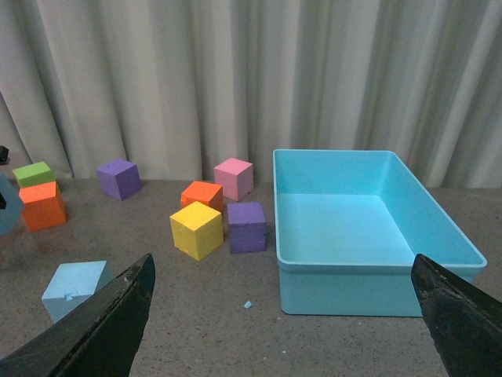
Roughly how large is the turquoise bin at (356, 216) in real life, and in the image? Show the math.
Physical size ≈ 28.3 cm
Edge pixels: (276, 231), (464, 234)
Apparent size = √((464 - 276)² + (234 - 231)²) = 188 px
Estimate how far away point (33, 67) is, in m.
0.627
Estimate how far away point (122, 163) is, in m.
0.679
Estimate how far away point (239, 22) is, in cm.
58.0
